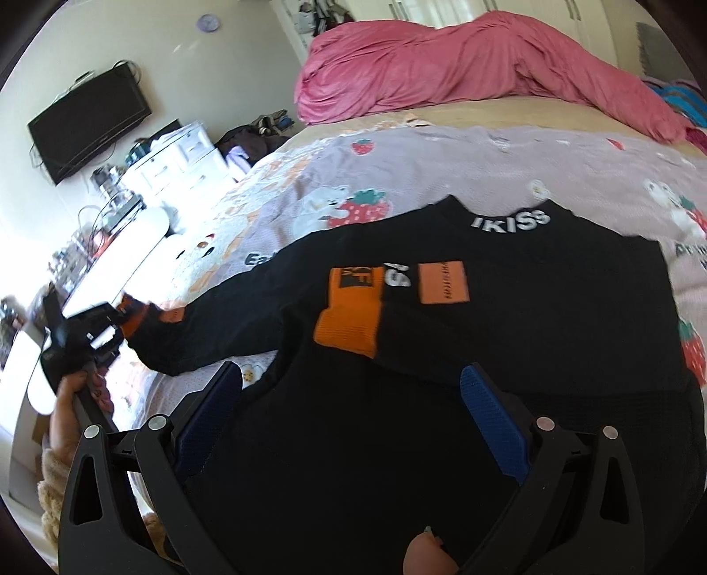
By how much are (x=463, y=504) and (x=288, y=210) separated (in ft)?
1.476

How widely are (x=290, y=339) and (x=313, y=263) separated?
10.0 centimetres

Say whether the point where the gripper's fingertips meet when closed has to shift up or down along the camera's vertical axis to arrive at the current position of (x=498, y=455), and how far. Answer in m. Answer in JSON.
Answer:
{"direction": "down", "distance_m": 0.017}

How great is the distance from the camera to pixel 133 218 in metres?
0.975

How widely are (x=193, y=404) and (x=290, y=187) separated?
1.551 feet

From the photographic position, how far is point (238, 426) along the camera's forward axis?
0.603ft

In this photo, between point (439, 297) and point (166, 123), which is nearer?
point (439, 297)

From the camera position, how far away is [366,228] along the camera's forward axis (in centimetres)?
31.5

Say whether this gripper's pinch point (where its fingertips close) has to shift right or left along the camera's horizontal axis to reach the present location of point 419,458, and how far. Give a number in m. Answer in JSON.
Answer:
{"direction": "right", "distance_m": 0.039}

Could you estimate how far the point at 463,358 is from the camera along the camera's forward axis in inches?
7.02

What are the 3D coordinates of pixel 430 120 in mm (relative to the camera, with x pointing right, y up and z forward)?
(224, 482, 640)

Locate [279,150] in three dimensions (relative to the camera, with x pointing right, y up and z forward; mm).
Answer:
(-292, 566, 962)

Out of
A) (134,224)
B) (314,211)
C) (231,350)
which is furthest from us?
(134,224)

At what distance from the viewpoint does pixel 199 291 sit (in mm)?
394

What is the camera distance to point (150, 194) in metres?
1.063

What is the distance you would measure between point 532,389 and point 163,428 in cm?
19.6

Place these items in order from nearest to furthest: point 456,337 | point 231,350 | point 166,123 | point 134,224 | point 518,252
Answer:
point 456,337
point 518,252
point 231,350
point 134,224
point 166,123

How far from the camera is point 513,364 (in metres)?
0.158

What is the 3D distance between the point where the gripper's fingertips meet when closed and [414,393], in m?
0.071

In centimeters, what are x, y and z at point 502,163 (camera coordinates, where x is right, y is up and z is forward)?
(23.4, 19.8, 34.3)

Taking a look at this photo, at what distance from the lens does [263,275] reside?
0.326 meters

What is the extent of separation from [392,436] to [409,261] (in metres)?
0.165

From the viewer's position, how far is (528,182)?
0.954 ft

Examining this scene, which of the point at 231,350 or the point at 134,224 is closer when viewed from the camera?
the point at 231,350

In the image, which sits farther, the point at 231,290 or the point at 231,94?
the point at 231,94

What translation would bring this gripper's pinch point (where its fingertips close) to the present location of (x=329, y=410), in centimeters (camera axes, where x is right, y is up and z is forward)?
(-1.7, -4.9, 5.2)

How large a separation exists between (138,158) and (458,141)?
1.541 meters
